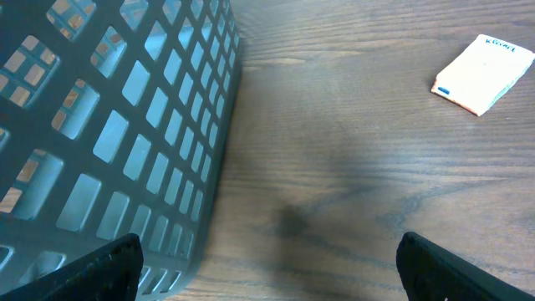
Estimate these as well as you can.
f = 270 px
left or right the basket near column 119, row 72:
Left.
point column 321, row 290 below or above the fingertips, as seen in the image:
Below.
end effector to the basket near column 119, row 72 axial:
2.7 in.
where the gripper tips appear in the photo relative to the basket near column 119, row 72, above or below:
Below.
